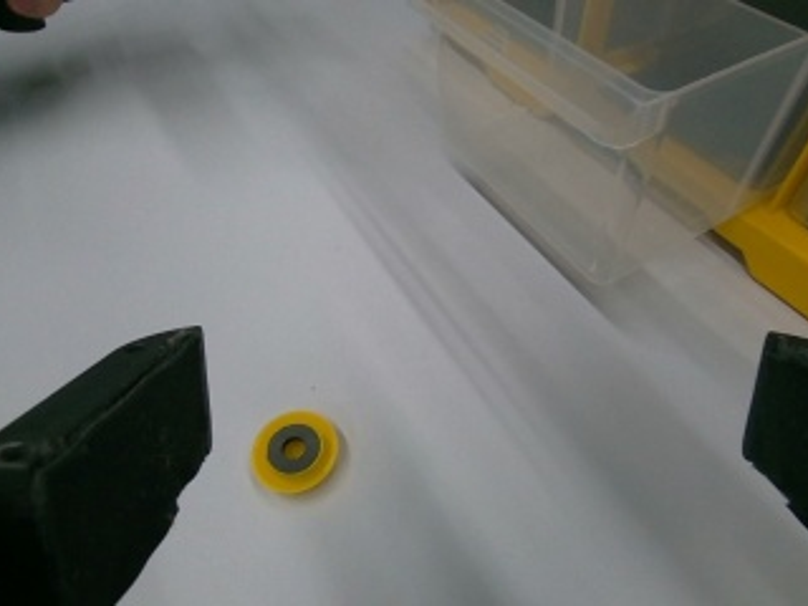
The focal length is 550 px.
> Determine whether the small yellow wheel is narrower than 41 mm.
Yes.
